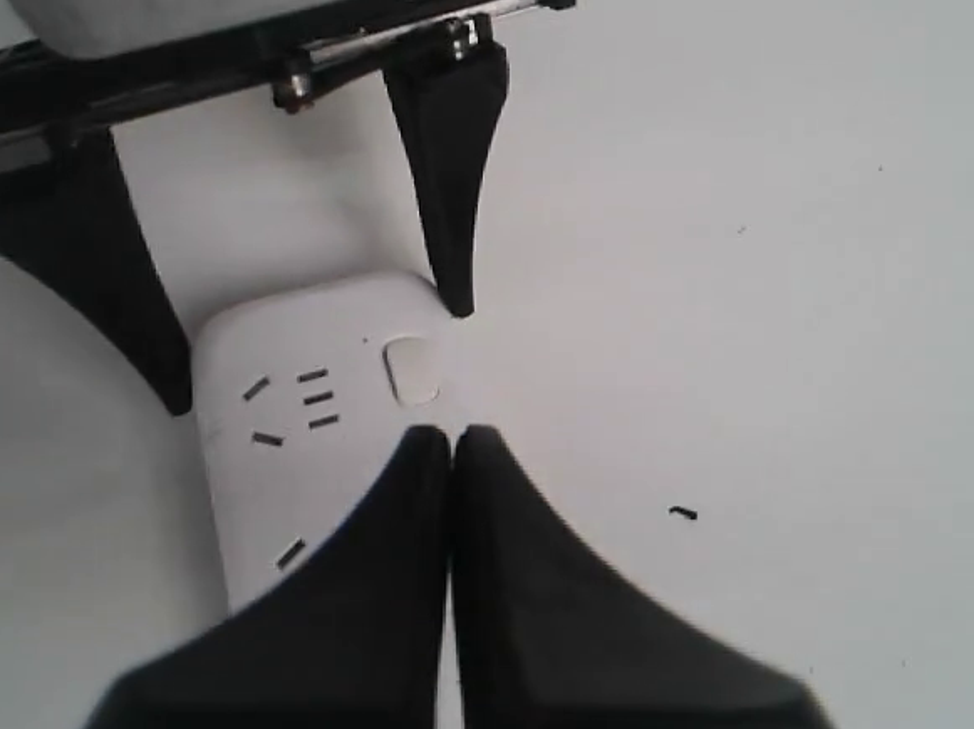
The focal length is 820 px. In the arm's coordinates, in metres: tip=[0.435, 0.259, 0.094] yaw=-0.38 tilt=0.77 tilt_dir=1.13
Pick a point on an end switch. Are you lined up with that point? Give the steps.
End switch: pixel (409, 371)
Where the gripper would land, going straight down: (413, 588)
Error right in the picture ≈ -0.004 m
Error up in the picture ≈ 0.052 m
Picture right, in the arm's axes = (cos(yaw), sin(yaw)) = (cos(-0.38), sin(-0.38)) = (0.929, -0.371)
Picture up, in the arm's axes = (-sin(yaw), cos(yaw)) = (0.371, 0.929)
Move = error right · picture right + error up · picture up = -0.004 · (0.929, -0.371) + 0.052 · (0.371, 0.929) = (0.016, 0.050) m
Goal = tip + move = (0.435, 0.259) + (0.016, 0.050) = (0.451, 0.309) m
Distance to move = √(0.016² + 0.050²) = 0.052 m
Lined up (within 0.02 m)? 0.052 ≥ 0.02, so no
